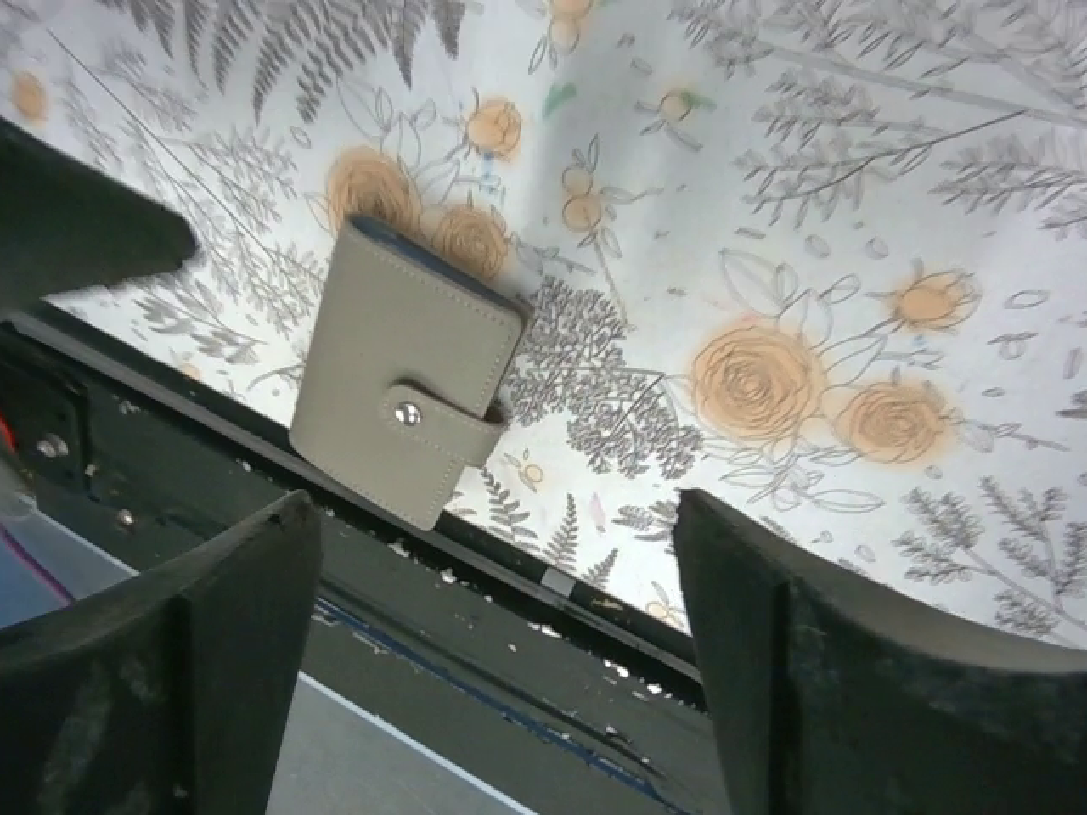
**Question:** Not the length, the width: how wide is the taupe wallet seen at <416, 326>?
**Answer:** The taupe wallet seen at <416, 326>: about 8.2 centimeters.

